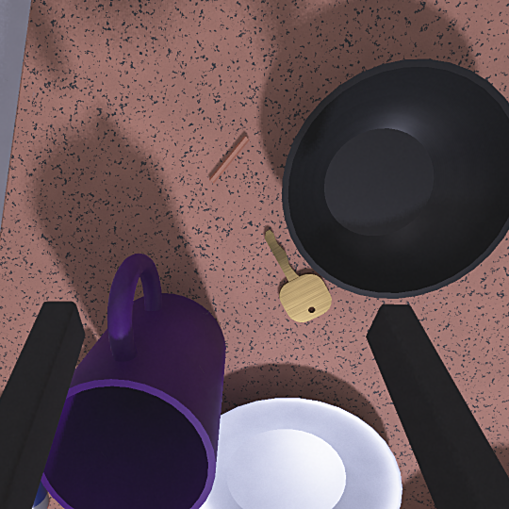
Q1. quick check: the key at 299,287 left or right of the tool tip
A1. Right.

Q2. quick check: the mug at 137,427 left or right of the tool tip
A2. Left.

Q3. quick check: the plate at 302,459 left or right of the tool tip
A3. Right.

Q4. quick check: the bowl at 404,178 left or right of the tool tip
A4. Right.

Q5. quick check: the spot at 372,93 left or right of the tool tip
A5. Right.

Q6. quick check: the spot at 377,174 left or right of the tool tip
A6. Right.

